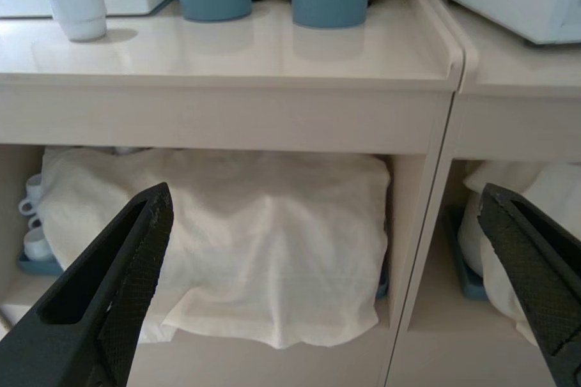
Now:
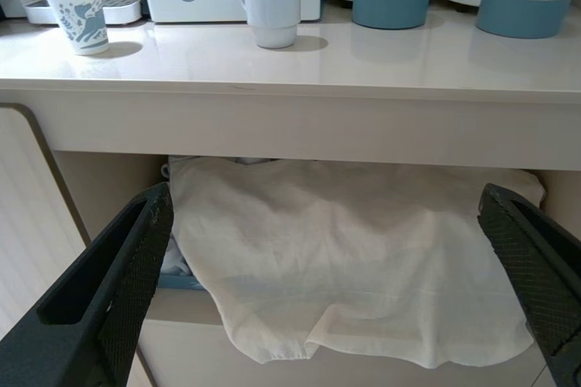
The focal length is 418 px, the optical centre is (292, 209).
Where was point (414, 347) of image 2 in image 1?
[266, 328]
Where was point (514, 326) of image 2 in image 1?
[358, 307]
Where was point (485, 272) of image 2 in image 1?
[330, 255]
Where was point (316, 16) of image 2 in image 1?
[146, 10]
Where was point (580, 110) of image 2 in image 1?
[328, 94]
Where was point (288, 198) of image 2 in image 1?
[145, 187]
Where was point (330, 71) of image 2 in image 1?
[111, 61]
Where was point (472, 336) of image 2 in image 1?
[320, 317]
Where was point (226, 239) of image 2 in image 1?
[87, 226]
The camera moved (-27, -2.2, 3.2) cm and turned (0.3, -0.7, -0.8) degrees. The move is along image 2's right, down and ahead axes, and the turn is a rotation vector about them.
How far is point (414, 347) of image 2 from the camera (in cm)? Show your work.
Match in image 1: (266, 328)
Lens distortion: small
Corrected for the turn = (266, 328) rotated by (-0.3, 0.7, 0.8) degrees = (269, 330)
Disparity in x = 269 - 414 = -145 px
Pixels from centre = 269 - 292 = -23 px
Depth = (focal length * move right - pixels from centre * move ahead) / disparity = (418 * (-27) - (-23) * 3.2) / (-145) = (-11286 - (-73.6)) / (-145) = -11212.4 / (-145) = 77.3 cm
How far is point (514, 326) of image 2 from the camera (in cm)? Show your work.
Match in image 1: (358, 307)
Lens distortion: small
Corrected for the turn = (358, 307) rotated by (-0.3, 0.7, 0.8) degrees = (362, 310)
Disparity in x = 362 - 514 = -152 px
Pixels from centre = 362 - 292 = 70 px
Depth = (focal length * move right - pixels from centre * move ahead) / disparity = (418 * (-27) - 70 * 3.2) / (-152) = (-11286 - 224) / (-152) = -11510 / (-152) = 75.7 cm
